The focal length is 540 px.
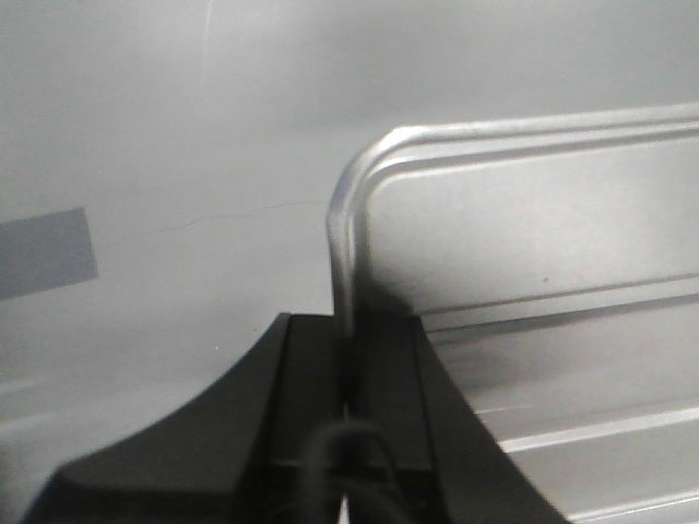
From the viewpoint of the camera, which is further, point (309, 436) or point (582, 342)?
point (582, 342)

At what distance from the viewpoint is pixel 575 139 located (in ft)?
0.387

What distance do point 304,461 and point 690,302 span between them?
119 mm

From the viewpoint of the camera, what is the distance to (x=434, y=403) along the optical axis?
0.284 feet

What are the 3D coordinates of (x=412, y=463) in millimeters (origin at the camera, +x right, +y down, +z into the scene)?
(10, 30, 72)

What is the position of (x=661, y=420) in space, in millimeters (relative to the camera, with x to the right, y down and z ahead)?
(94, 53, 157)

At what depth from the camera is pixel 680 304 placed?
5.59 inches

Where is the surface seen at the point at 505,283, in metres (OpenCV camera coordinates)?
(0.041, 0.011, 0.131)

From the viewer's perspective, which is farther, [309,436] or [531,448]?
[531,448]

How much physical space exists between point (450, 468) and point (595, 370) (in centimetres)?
9.5

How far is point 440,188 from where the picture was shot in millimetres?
114

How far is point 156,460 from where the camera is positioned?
6.4 centimetres

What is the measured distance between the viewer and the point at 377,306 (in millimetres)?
117

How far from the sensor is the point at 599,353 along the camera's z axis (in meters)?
0.145

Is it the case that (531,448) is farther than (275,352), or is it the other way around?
(531,448)

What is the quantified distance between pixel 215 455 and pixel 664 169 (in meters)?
0.117

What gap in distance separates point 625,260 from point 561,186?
0.029 metres

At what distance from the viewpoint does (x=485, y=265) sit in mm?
128

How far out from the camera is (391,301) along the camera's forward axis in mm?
118

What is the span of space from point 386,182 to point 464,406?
48 millimetres

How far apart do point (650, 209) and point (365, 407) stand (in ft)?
0.298
